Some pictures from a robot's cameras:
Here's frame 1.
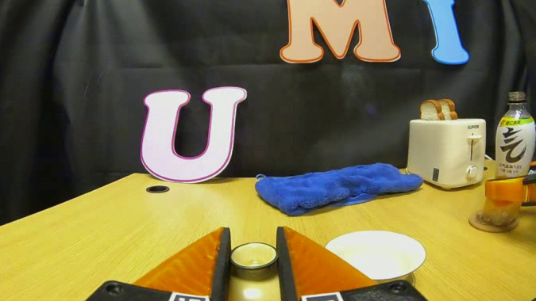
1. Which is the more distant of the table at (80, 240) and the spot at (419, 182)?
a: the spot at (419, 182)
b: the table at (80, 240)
a: the spot at (419, 182)
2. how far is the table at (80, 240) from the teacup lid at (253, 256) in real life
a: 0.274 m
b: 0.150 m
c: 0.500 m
a: 0.274 m
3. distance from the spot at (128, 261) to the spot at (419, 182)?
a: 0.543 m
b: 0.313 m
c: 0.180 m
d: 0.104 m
a: 0.543 m
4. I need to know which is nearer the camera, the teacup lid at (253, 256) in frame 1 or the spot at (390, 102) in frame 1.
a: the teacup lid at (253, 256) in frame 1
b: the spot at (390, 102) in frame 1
a: the teacup lid at (253, 256) in frame 1
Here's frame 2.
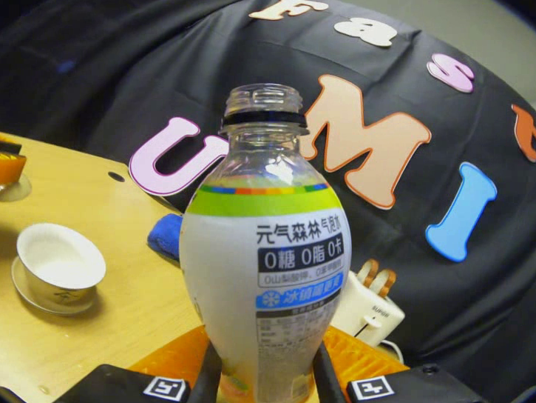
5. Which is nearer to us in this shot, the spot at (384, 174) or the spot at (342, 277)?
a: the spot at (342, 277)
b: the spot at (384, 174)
a: the spot at (342, 277)
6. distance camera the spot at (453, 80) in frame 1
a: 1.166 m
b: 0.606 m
b: 0.606 m
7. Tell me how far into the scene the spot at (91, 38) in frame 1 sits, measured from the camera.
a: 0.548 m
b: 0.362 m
a: 0.548 m
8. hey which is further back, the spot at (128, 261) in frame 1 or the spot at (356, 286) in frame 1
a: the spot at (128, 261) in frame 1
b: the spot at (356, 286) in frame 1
a: the spot at (128, 261) in frame 1
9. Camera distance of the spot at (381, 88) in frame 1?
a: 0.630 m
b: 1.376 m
a: 0.630 m
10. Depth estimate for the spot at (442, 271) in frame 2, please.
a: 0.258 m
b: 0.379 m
b: 0.379 m
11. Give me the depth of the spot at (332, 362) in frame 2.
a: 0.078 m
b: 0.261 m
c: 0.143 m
a: 0.078 m
